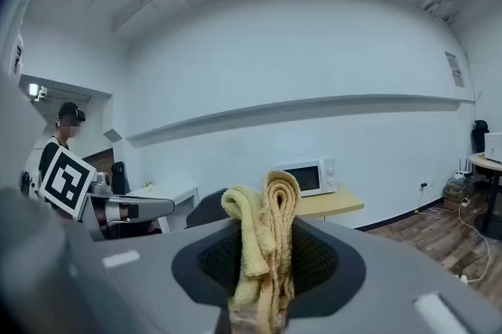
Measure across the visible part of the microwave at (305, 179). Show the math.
Real size ≈ 24.9 cm
Opposite edges: (303, 159), (307, 195)
Size in pixels = √((307 − 303)² + (195 − 159)²) = 36 px
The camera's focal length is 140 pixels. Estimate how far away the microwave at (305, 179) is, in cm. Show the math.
Distance = focal length × real size ÷ size in pixels = 140 × 24.9 ÷ 36 = 96.8 cm
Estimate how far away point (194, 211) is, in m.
0.88
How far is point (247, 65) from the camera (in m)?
1.17
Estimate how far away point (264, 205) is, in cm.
9.5
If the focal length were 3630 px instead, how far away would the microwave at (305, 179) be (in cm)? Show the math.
Distance = focal length × real size ÷ size in pixels = 3630 × 24.9 ÷ 36 = 2510.8 cm
